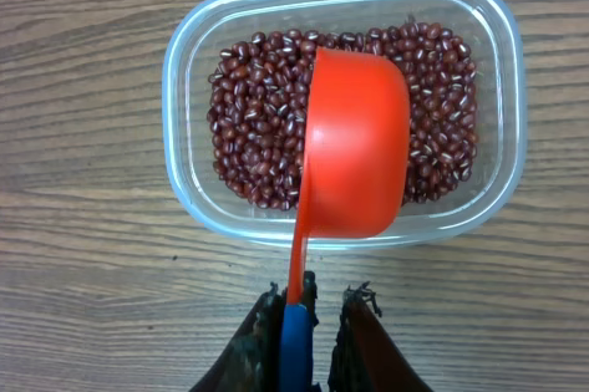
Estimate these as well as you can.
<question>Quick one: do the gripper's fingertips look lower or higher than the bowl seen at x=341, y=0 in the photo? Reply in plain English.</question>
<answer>In the photo, the gripper's fingertips appear lower than the bowl seen at x=341, y=0.</answer>
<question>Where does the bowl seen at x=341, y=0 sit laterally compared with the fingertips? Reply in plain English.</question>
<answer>With respect to the gripper tips, the lateral displacement of the bowl is 9 millimeters right.</answer>
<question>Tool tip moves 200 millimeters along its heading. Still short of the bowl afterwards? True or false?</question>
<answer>false</answer>
